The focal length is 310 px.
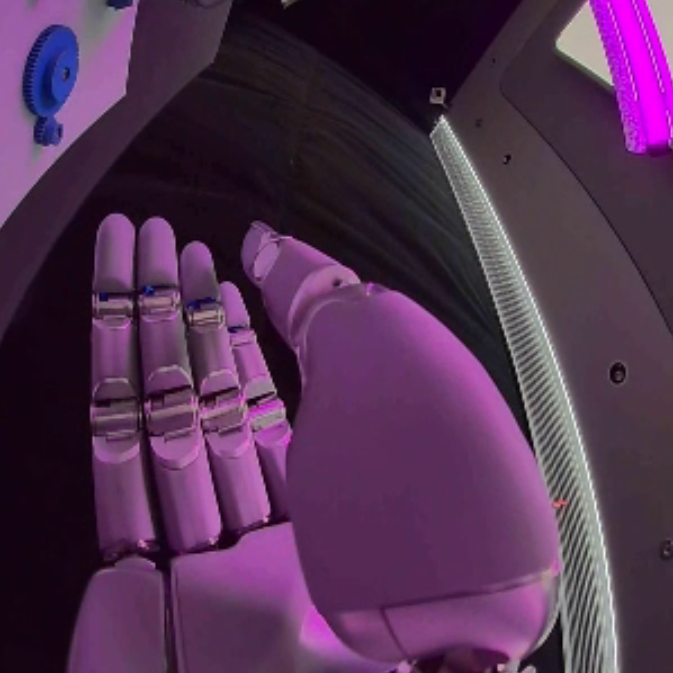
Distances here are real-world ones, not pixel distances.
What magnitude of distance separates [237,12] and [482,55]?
7.087 ft

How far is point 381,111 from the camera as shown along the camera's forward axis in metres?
2.097

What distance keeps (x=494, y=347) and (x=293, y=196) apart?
3.365 feet

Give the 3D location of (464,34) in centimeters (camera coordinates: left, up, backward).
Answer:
(-117.8, 217.9, -209.3)

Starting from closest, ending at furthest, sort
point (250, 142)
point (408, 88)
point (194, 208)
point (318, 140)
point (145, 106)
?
1. point (145, 106)
2. point (194, 208)
3. point (250, 142)
4. point (318, 140)
5. point (408, 88)

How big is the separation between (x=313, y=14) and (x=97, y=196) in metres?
2.461

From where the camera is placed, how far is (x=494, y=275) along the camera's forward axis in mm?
1620

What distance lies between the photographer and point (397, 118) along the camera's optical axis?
2285 millimetres

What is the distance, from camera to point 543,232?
1.431 metres

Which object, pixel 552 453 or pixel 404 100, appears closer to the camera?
pixel 552 453

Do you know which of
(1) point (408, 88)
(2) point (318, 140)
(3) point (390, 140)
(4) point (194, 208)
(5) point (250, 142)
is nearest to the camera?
(4) point (194, 208)

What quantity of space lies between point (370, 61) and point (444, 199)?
138.3 cm

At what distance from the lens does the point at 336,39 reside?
2.160 meters

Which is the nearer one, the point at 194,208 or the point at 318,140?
the point at 194,208

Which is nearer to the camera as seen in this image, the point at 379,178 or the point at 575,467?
the point at 575,467

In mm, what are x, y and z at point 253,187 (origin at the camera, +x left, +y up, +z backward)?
(238, 345, -816)

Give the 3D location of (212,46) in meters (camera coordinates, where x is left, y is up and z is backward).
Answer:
(0.279, 0.539, -0.542)

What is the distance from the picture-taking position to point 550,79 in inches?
59.13

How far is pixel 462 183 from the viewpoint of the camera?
207.0cm

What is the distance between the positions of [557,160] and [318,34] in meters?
2.034

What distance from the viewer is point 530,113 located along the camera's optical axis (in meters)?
1.636

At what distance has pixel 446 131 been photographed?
2427 mm

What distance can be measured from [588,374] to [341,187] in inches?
48.81
